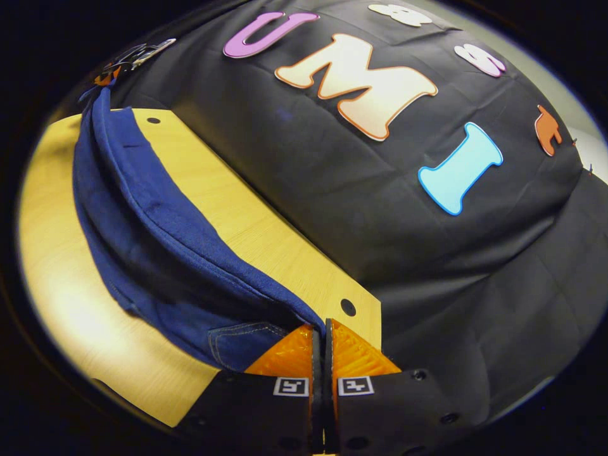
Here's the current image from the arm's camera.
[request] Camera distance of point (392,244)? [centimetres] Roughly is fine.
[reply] 52
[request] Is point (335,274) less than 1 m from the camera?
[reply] Yes.
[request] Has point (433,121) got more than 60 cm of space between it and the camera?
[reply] No.
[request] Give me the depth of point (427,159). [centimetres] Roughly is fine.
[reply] 39
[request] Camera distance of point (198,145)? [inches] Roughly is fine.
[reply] 20
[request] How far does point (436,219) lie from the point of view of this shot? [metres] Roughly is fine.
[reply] 0.45
